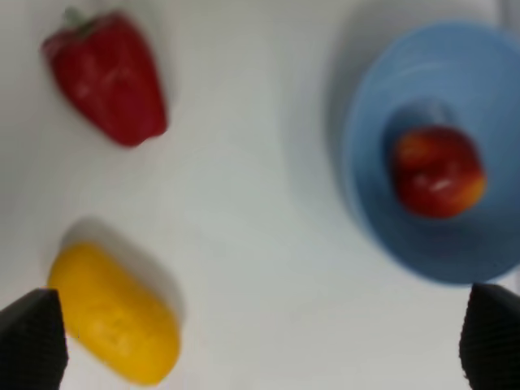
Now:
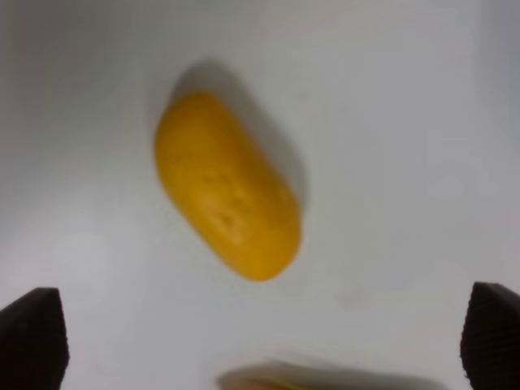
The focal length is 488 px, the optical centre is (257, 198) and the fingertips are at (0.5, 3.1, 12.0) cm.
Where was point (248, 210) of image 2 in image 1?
[128, 326]
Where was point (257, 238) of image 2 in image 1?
[139, 348]
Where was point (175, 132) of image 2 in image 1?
[64, 276]
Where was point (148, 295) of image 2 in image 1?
out of view
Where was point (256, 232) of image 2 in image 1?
[138, 343]
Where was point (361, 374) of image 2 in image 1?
out of view
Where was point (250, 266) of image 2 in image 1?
[139, 372]
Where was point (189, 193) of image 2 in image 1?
[80, 322]
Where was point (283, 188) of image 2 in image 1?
[159, 304]
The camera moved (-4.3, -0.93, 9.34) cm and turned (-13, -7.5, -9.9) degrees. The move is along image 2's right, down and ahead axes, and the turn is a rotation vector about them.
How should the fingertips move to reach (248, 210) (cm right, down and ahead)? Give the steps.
Same point in image 1: (128, 326)
Lens distortion: small
With the camera's turn undone = (128, 326) rotated by (13, 7.5, 9.9) degrees = (187, 194)
Parallax in x = 187 - 248 = -61 px
Pixels from centre = 187 - 257 = -70 px
Depth = (focal length · move right - pixels from centre · move ahead) / parallax = (488 · (-4.3) - (-70) · 9.34) / (-61) = (-2098.4 - (-653.8)) / (-61) = -1444.6 / (-61) = 23.7 cm
Right of the camera = (x - centre x) · depth / focal length = (248 - 257) · 23.7 / 488 = -0.4 cm
Down from the camera = (y - centre y) · depth / focal length = (210 - 198) · 23.7 / 488 = 0.6 cm
Offset = (right, down, depth) - fingertips = (-0.4, 0.6, 23.7) - (0.5, 3.1, 12.0) = (-0.9, -2.5, 11.7) cm
Between the fingers? no
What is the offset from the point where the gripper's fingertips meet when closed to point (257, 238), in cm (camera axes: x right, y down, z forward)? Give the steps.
Same point in image 1: (139, 348)
Lens distortion: small
With the camera's turn undone = (139, 348) rotated by (13, 7.5, 9.9) degrees = (195, 216)
Parallax in x = 195 - 257 = -62 px
Pixels from centre = 195 - 257 = -62 px
Depth = (focal length · move right - pixels from centre · move ahead) / parallax = (488 · (-4.3) - (-62) · 9.34) / (-62) = (-2098.4 - (-579.08)) / (-62) = -1519.32 / (-62) = 24.5 cm
Right of the camera = (x - centre x) · depth / focal length = (257 - 257) · 24.5 / 488 = 0.0 cm
Down from the camera = (y - centre y) · depth / focal length = (238 - 198) · 24.5 / 488 = 2.0 cm
Offset = (right, down, depth) - fingertips = (0.0, 2.0, 24.5) - (0.5, 3.1, 12.0) = (-0.5, -1.1, 12.5) cm
Between the fingers? no
